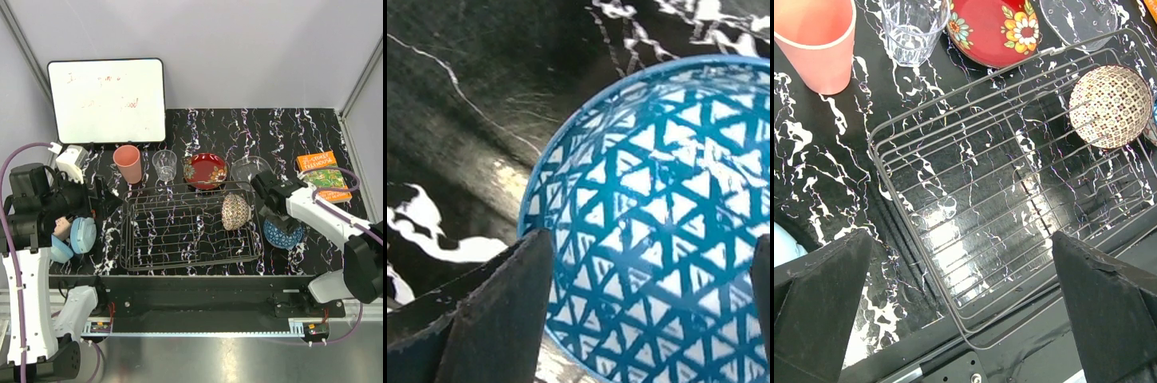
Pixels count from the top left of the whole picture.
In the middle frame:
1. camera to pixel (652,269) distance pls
I'd estimate 17.7 cm.
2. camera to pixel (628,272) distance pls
I'd estimate 17.7 cm.
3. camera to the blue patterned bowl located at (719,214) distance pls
I'd estimate 17.9 cm.
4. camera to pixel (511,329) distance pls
I'd estimate 11.3 cm.
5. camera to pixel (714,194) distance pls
I'd estimate 17.9 cm.
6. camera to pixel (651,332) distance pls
I'd estimate 17.1 cm.
